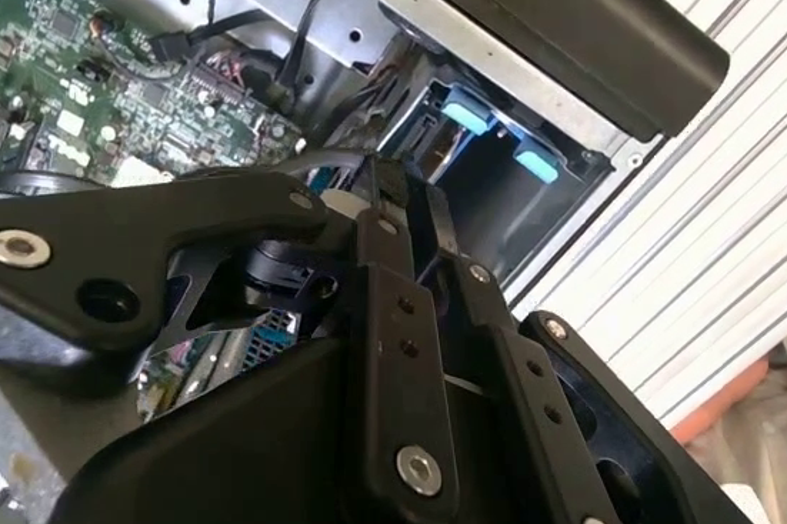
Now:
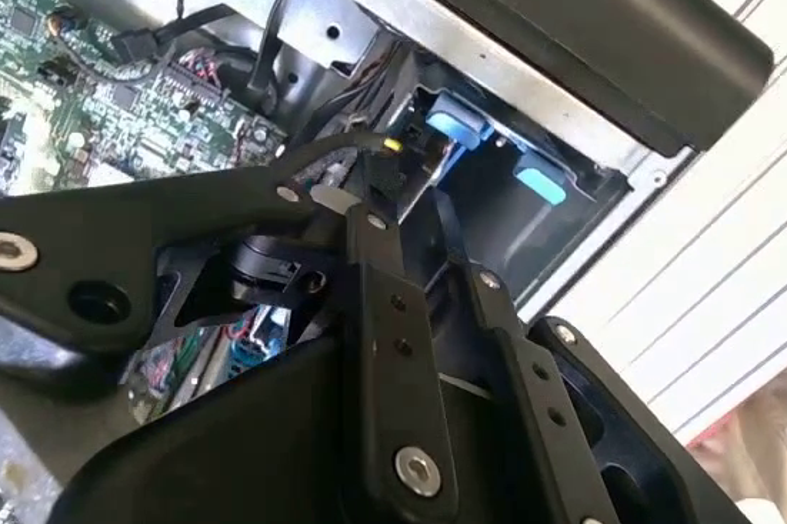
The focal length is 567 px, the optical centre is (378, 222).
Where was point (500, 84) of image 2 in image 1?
[504, 79]
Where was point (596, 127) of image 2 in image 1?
[584, 116]
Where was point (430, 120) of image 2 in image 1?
[445, 109]
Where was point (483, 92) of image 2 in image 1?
[490, 85]
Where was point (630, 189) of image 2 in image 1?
[612, 169]
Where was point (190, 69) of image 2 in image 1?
[216, 69]
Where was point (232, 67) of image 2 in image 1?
[255, 68]
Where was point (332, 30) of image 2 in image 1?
[354, 34]
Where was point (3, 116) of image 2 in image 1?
[40, 110]
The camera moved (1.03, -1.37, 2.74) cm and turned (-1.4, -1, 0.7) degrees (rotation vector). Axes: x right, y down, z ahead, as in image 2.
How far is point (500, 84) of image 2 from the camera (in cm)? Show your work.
Same point in image 1: (504, 79)
Lens distortion: small
Corrected for the turn = (504, 79) rotated by (1.4, 1, -0.7) degrees = (513, 62)
Parallax in y = 62 - 84 = -22 px
Pixels from centre = 62 - 222 = -160 px
Depth = (focal length * move down - pixels from centre * move ahead) / parallax = (567 * (-1.37) - (-160) * 2.74) / (-22) = (-776.79 - (-438.4)) / (-22) = -338.39 / (-22) = 15.4 cm
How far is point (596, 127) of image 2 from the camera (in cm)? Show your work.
Same point in image 1: (584, 116)
Lens distortion: small
Corrected for the turn = (584, 116) rotated by (1.4, 1, -0.7) degrees = (595, 98)
Parallax in y = 98 - 127 = -29 px
Pixels from centre = 98 - 222 = -124 px
Depth = (focal length * move down - pixels from centre * move ahead) / parallax = (567 * (-1.37) - (-124) * 2.74) / (-29) = (-776.79 - (-339.76)) / (-29) = -437.03 / (-29) = 15.1 cm
